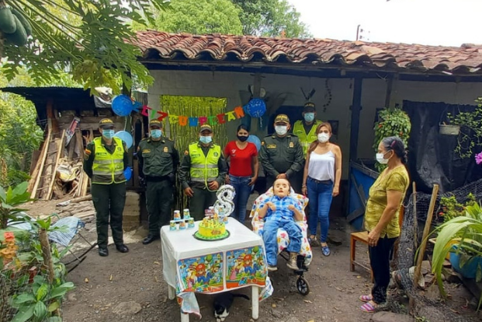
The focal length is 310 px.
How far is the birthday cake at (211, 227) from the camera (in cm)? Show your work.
Edges: (193, 234), (229, 233)
Real size ≈ 38.9 cm
Apparent size = √((229 − 193)² + (234 − 233)²) = 36 px
Depth = focal length × real size ÷ apparent size = 310 × 38.9 ÷ 36 = 335.0 cm
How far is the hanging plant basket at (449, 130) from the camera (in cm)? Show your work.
Edges: (439, 129), (459, 130)
Real size ≈ 38.2 cm
Apparent size = √((459 − 439)² + (130 − 129)²) = 20 px
Depth = focal length × real size ÷ apparent size = 310 × 38.2 ÷ 20 = 592.1 cm
